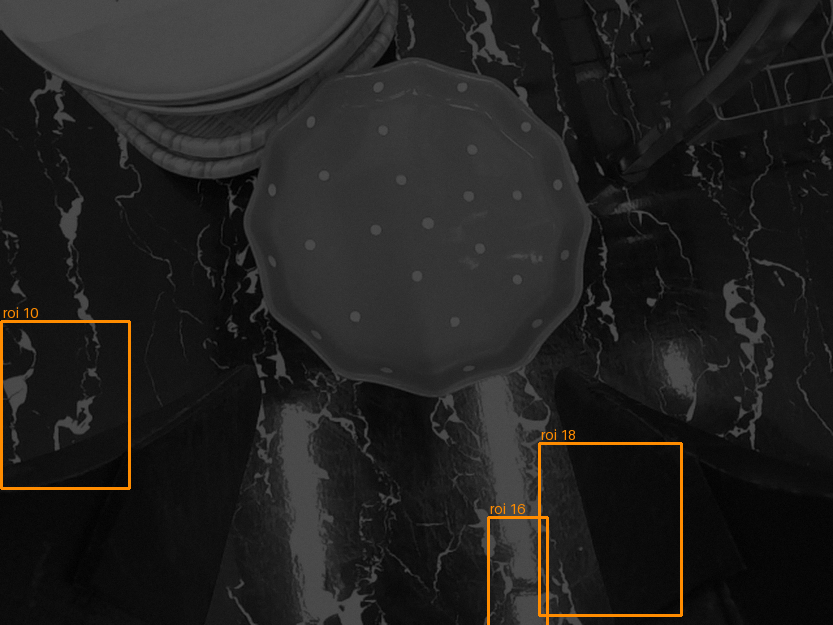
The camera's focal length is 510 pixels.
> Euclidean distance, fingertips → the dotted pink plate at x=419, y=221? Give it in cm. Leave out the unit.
17.0
